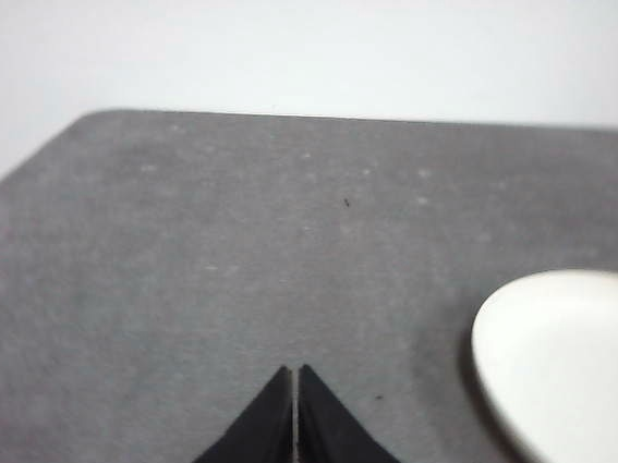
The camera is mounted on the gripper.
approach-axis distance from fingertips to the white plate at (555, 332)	0.179 m
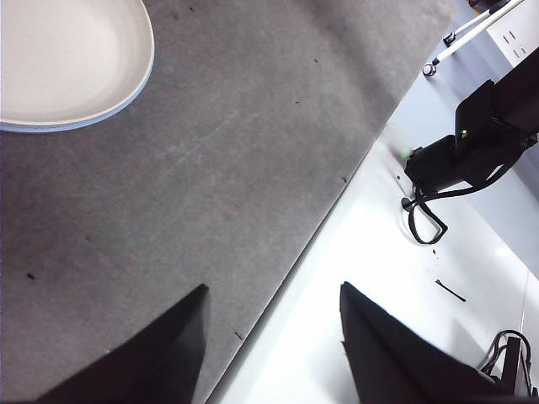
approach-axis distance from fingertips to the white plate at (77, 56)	0.232 m
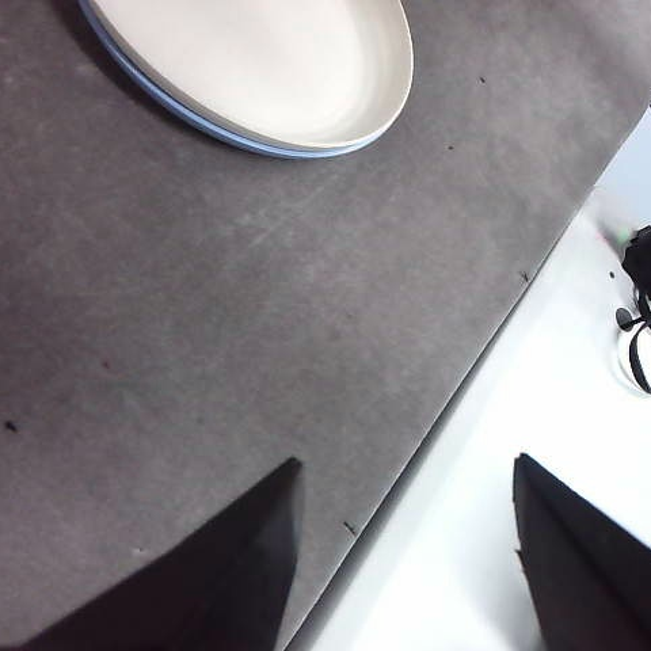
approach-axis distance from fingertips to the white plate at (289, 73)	0.298 m
